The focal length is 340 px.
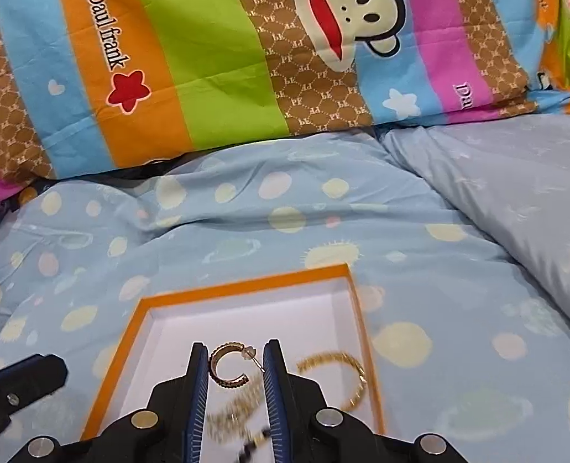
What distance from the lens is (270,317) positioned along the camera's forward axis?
11.88 inches

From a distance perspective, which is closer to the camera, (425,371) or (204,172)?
(425,371)

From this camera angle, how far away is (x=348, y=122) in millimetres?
534

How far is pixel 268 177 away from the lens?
0.479 metres

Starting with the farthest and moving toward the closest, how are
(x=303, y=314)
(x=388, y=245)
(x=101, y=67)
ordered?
(x=101, y=67) → (x=388, y=245) → (x=303, y=314)

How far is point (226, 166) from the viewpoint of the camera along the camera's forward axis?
1.624ft

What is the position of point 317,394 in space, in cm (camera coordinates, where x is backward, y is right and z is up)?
(-8.7, 1.0, -4.4)

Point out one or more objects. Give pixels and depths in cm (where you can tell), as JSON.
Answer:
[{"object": "gold bracelet", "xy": [348, 368]}, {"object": "orange-rimmed white box", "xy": [245, 287], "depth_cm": 31.1}, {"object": "pale chain", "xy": [234, 412]}, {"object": "gold hoop earring", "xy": [216, 369]}]

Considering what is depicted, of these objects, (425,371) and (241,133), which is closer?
(425,371)

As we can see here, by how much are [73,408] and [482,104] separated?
756mm

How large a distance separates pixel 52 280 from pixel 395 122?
665mm

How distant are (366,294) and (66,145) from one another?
517 millimetres

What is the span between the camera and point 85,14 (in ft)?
1.306

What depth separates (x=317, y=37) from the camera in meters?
0.470

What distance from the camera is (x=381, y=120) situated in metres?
0.541

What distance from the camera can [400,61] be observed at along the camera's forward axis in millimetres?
524

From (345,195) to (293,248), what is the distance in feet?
0.319

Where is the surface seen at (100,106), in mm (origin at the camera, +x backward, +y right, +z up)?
(-457, -279, 205)
